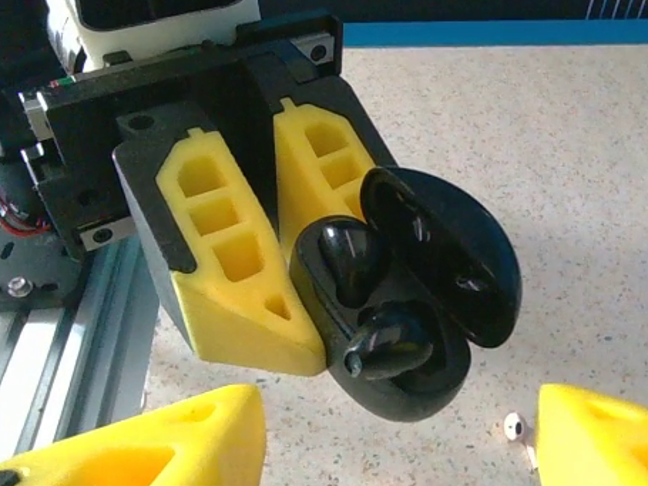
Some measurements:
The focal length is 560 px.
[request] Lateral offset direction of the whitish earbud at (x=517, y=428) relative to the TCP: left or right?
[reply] right
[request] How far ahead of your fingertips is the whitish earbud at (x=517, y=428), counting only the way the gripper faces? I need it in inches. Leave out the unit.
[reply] 6.3
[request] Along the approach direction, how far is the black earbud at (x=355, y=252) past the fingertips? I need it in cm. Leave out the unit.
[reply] 3.2
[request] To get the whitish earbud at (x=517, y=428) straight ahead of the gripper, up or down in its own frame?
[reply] down
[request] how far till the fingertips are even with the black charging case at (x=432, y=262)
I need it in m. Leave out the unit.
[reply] 0.035
